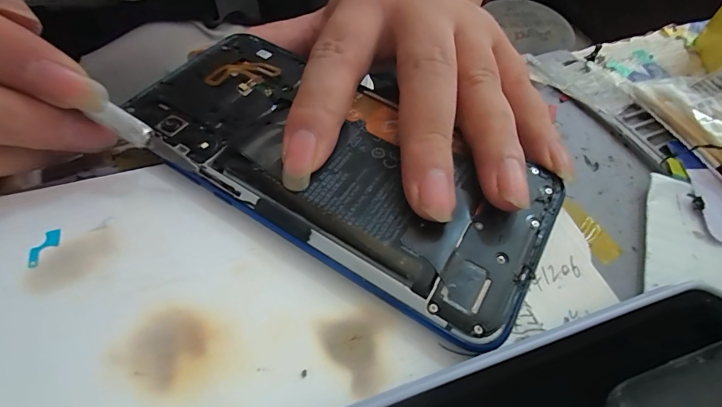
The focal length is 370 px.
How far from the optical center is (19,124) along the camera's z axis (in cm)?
11.1

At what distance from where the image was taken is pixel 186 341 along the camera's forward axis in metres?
0.104

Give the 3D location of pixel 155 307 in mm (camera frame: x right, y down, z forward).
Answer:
(-60, 30, 109)

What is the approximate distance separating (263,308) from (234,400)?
0.024 m

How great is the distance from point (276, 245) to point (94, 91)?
0.075 meters

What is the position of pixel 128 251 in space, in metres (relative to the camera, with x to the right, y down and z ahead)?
(-0.074, 0.015, 0.118)

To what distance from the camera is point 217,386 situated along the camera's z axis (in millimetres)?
99

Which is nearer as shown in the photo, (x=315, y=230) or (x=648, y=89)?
(x=315, y=230)

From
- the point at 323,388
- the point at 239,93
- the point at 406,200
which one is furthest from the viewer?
the point at 239,93

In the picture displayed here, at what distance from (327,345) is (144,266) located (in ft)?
0.202

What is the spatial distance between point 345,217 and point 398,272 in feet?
0.082

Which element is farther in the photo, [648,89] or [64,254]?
[648,89]

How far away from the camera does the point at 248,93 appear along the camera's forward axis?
153 mm

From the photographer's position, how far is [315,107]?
0.129m

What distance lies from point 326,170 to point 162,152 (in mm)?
56

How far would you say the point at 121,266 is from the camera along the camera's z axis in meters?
0.115

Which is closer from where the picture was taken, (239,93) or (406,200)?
(406,200)

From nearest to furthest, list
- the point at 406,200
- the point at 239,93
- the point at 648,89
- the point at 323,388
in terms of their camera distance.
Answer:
the point at 323,388, the point at 406,200, the point at 239,93, the point at 648,89

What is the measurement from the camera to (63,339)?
0.102 meters

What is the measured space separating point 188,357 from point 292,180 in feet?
0.198

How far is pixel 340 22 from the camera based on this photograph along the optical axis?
143mm

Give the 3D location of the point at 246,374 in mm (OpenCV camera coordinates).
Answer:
(-31, 46, 101)

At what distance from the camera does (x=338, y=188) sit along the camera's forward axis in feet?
0.415
